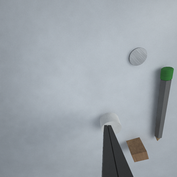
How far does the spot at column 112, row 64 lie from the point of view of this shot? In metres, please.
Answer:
Roughly 0.109 m.
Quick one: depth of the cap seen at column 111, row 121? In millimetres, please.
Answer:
That's 127 mm.
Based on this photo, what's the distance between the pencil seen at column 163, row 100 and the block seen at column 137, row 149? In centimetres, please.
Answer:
I get 9.1 cm.
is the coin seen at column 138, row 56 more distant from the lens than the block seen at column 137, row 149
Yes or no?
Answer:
No
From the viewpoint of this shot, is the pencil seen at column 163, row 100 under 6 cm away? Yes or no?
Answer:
No
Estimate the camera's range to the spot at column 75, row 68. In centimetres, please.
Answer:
Looks like 11.1 cm.
